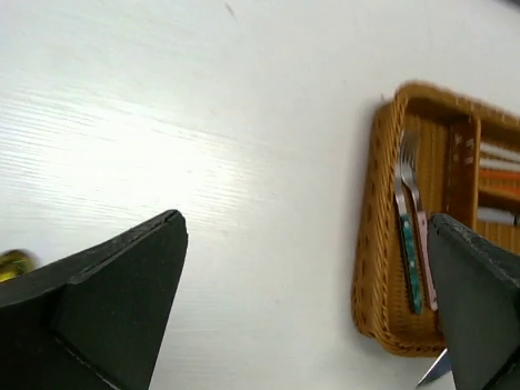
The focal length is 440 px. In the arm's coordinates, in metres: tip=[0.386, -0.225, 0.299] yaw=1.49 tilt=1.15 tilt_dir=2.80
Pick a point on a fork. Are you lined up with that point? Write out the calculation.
Fork: pixel (408, 160)
Spot straight below the gripper: (159, 245)
Gap right in the image ≈ 0.273 m
Gap up in the image ≈ 0.104 m
Image right, in the arm's axes = (cos(yaw), sin(yaw)) = (cos(1.49), sin(1.49)) = (0.081, 0.997)
Image up, in the arm's axes = (-sin(yaw), cos(yaw)) = (-0.997, 0.081)
Move = gap right × image right + gap up × image up = 0.273 × (0.081, 0.997) + 0.104 × (-0.997, 0.081) = (-0.082, 0.281) m
Goal = tip + move = (0.386, -0.225) + (-0.082, 0.281) = (0.304, 0.056) m
Distance to move = √((-0.082)² + 0.281²) = 0.293 m
Lined up (within 0.02 m)? 0.293 ≥ 0.02, so no
